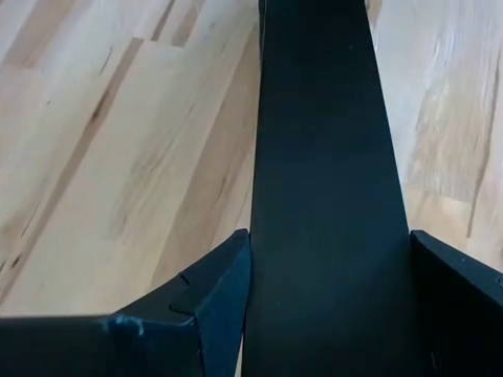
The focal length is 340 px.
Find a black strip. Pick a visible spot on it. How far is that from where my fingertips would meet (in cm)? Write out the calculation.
Where the fingertips would meet: pixel (332, 248), depth ≈ 10.9 cm
Black strip: pixel (332, 323), depth ≈ 8.5 cm
Ahead = object depth − fingertip depth = 8.5 − 10.9 = -2.4 cm
Right of the fingertips ≈ -0.2 cm
Down from the fingertips ≈ 1.4 cm
Straight-line distance = √(ahead² + right² + down²) = √((-2.4)² + (-0.2)² + 1.4²) = 2.8 cm
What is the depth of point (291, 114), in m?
0.118
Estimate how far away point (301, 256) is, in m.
0.093
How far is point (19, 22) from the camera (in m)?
0.261
